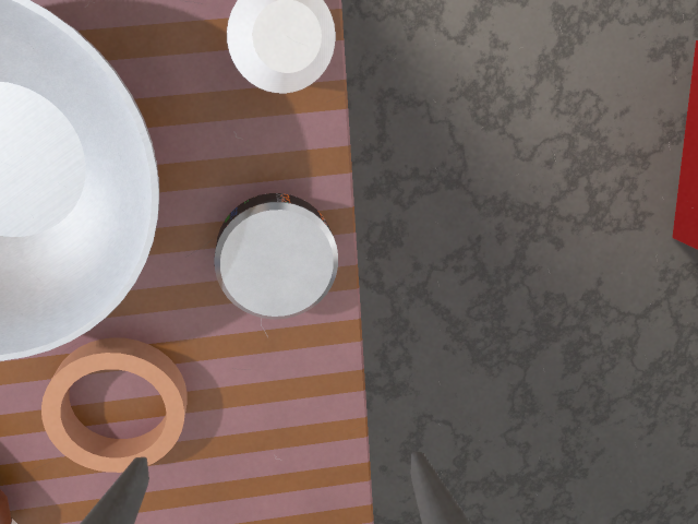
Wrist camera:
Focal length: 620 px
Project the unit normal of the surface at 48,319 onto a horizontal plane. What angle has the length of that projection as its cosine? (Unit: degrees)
27°

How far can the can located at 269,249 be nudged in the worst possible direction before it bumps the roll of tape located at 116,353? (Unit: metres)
0.076 m

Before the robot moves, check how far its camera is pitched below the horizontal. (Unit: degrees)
69°

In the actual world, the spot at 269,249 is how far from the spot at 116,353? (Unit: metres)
0.136 m

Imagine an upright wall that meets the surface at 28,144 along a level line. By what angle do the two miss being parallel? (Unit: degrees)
90°

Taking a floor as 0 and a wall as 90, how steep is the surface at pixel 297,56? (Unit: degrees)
0°

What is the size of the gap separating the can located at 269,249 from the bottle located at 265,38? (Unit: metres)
0.075 m

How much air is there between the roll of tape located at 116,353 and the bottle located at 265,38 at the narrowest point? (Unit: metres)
0.212 m

